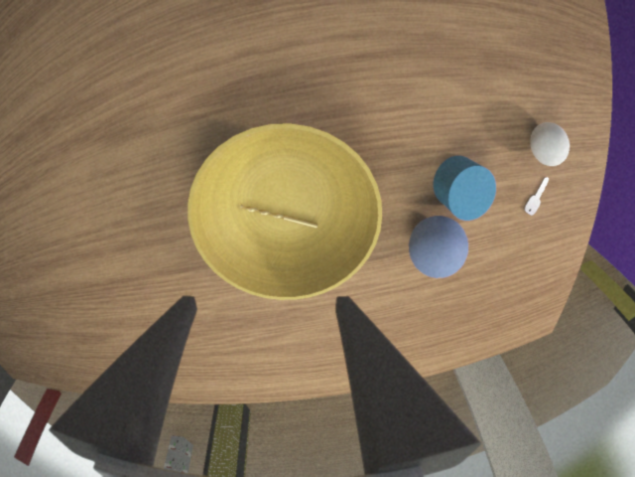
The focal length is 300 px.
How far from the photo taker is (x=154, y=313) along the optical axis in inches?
12.32

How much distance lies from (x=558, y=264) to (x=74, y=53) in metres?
0.619

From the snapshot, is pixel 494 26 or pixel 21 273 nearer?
pixel 494 26

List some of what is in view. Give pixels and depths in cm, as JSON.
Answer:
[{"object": "ball", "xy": [438, 246], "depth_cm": 23.1}, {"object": "bowl", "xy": [291, 190], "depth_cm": 24.6}, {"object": "key", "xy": [534, 199], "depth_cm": 26.7}, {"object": "cylinder", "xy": [464, 187], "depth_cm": 22.4}]

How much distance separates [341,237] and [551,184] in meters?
0.257

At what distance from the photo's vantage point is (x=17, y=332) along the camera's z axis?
13.22 inches

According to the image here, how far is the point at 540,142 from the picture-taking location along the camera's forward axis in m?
0.212

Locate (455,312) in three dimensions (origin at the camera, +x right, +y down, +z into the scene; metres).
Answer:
(0.180, 0.094, 0.345)

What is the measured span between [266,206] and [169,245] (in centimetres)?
11.1

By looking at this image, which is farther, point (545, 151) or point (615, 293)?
point (615, 293)

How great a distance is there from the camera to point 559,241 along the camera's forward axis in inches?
12.03

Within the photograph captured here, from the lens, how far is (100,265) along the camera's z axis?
0.274m

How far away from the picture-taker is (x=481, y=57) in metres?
0.198

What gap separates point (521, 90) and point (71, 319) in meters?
0.625

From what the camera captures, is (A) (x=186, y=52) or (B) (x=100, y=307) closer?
(A) (x=186, y=52)

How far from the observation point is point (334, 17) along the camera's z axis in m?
0.181

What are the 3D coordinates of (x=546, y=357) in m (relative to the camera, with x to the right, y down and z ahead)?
(1.919, 0.969, 1.804)

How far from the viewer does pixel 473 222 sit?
11.01 inches
